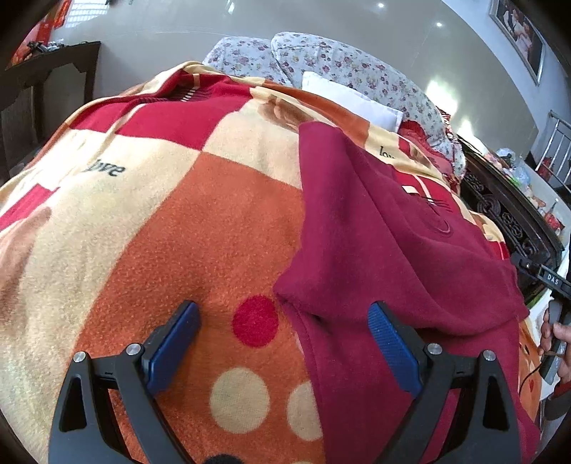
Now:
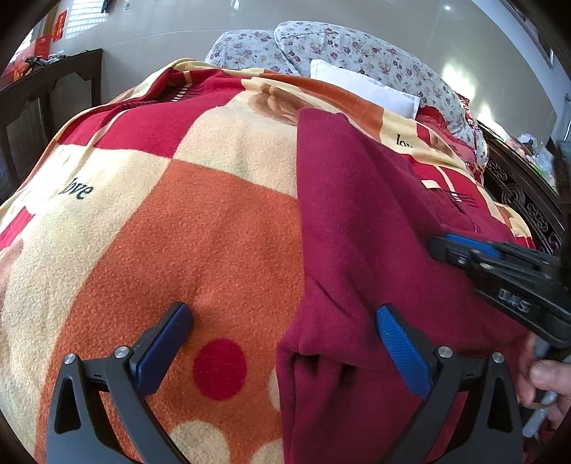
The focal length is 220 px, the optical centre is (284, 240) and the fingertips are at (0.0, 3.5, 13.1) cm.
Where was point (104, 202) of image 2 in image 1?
[140, 180]
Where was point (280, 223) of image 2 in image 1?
[294, 210]
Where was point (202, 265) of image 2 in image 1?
[237, 235]
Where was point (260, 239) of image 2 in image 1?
[280, 220]
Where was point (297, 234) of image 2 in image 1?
[307, 219]
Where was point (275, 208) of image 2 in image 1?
[290, 198]
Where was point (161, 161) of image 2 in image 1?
[190, 152]
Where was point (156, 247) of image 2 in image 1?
[196, 220]
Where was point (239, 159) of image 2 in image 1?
[261, 157]
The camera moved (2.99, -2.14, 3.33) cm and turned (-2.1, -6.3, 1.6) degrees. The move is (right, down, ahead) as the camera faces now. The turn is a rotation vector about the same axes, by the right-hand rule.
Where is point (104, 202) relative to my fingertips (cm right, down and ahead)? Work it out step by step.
Same point in image 1: (140, 180)
Lens distortion: too large to triangulate
Estimated depth ≈ 11.4 cm
Right of the camera ≈ -12.6 cm
Down from the camera ≈ -2.7 cm
From the fingertips = (right, down, depth) - fingertips = (-12.6, -2.7, 11.4) - (0.0, 3.5, 13.1) = (-12.6, -6.2, -1.7) cm
Between the fingers? no
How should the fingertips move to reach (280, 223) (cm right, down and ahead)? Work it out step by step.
Same point in image 1: (294, 210)
Lens distortion: small
Corrected for the turn = (294, 210) rotated by (2.1, 6.3, -1.6) degrees = (318, 201)
Disparity in x = 318 - 280 = 38 px
Pixels from centre = 318 - 284 = 34 px
Depth = (focal length × move right - pixels from centre × move ahead) / disparity = (220 × 2.99 - 34 × 3.33) / 38 = (657.8 - 113.22) / 38 = 544.58 / 38 = 14.3 cm
Right of the camera = (x - centre x) × depth / focal length = (280 - 284) × 14.3 / 220 = -0.3 cm
Down from the camera = (y - centre y) × depth / focal length = (223 - 240) × 14.3 / 220 = -1.1 cm
From the fingertips = (right, down, depth) - fingertips = (-0.3, -1.1, 14.3) - (0.0, 3.5, 13.1) = (-0.3, -4.6, 1.2) cm
Between the fingers? no
